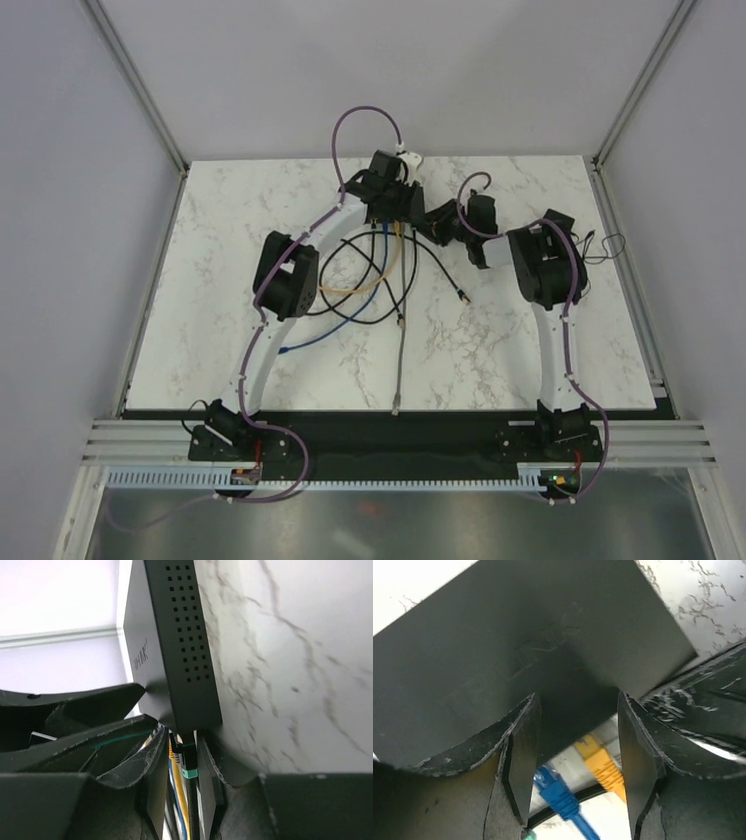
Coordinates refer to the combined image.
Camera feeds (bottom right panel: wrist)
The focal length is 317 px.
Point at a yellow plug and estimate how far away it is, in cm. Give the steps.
Pixel: (601, 767)
Edges: (594, 776), (614, 762)
Size in pixels = √((614 − 594)² + (776 − 762)²) = 24 px
Real size ≈ 1.3 cm
Depth = focal length × real size / size in pixels = 317 × 1.3 / 24 = 17.2 cm
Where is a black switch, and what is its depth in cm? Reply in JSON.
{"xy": [520, 629], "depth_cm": 15.2}
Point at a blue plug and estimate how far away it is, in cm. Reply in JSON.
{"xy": [552, 786], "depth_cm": 16.8}
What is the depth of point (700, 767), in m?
0.066
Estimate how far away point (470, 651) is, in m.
0.151
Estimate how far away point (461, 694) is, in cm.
15.2
